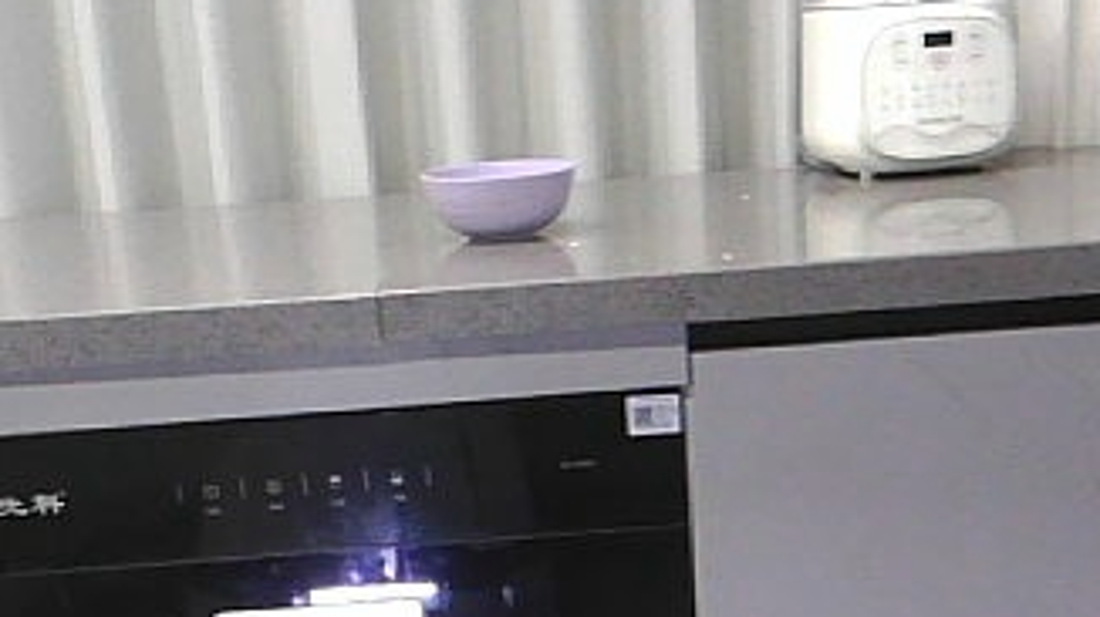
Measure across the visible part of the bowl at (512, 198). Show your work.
Actual size ≈ 11.2 cm
Opposite edges: (430, 198), (565, 198)
Size in the image = 565 − 430 = 135 px
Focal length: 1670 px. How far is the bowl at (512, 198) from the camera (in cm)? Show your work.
Distance from the camera = focal length × actual size ÷ size in the image = 1670 × 11.2 ÷ 135 = 138.5 cm
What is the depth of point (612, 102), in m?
1.82
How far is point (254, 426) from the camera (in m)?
1.25
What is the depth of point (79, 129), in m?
1.82
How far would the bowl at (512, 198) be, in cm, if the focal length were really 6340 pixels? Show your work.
Distance from the camera = focal length × actual size ÷ size in the image = 6340 × 11.2 ÷ 135 = 526.0 cm
